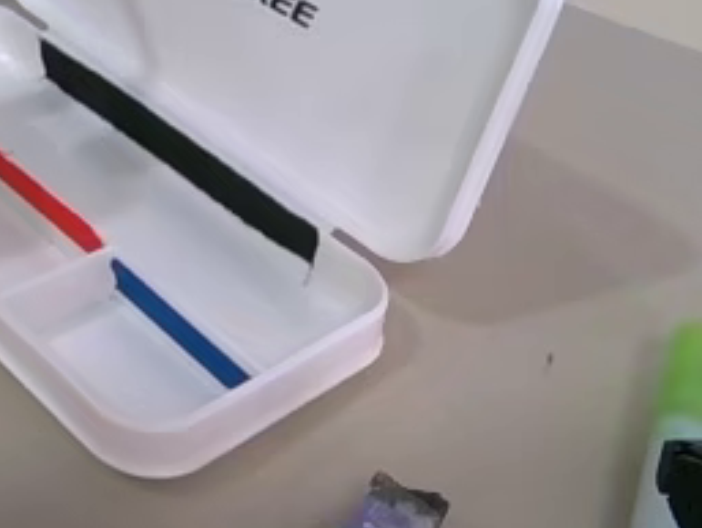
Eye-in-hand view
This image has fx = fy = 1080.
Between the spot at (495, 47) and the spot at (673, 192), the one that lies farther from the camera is the spot at (673, 192).
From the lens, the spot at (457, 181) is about 27.2 cm away.
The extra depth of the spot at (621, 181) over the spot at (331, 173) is 7.1 cm.
